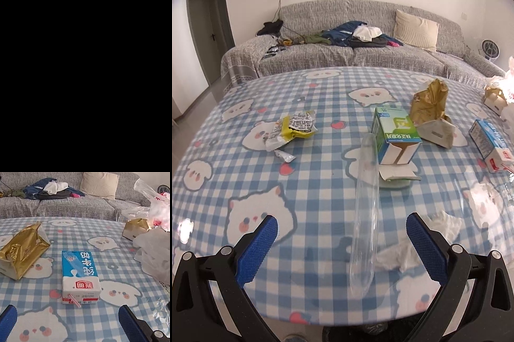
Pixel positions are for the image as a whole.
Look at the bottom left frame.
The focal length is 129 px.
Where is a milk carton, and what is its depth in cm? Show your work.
Position in the image: (80, 277)
Edge pixels: (62, 277), (98, 277)
Span in pixels = 98 − 62 = 36 px
Physical span ≈ 6.3 cm
Distance from the camera = focal length × physical span ÷ span in pixels = 129 × 6.3 ÷ 36 = 22.6 cm
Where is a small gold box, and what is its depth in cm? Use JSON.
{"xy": [135, 229], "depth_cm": 41.0}
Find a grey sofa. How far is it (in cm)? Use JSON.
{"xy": [52, 207], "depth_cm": 93.6}
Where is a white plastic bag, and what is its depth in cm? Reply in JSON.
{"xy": [164, 258], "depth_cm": 29.4}
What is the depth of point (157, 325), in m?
0.200
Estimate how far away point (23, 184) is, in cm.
121.7
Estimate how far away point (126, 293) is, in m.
0.258
